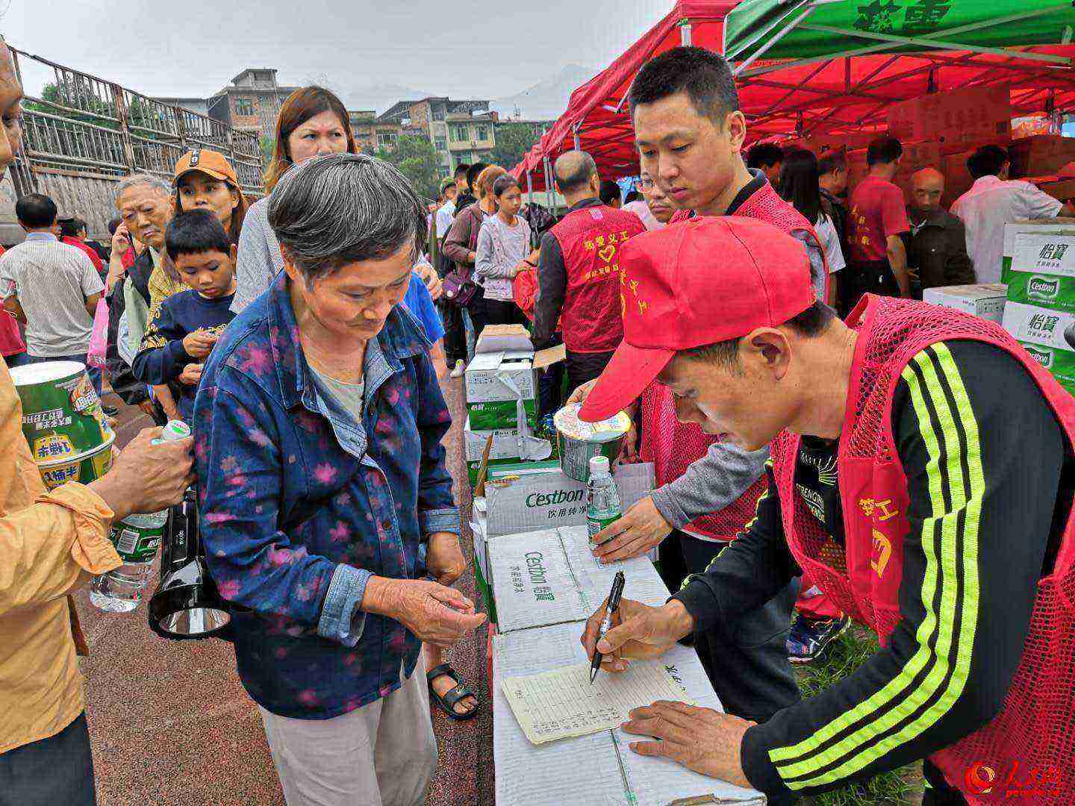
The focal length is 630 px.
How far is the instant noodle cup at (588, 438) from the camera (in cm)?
216.6
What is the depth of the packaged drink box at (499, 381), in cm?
303.1
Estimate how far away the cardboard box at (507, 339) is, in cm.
378.9
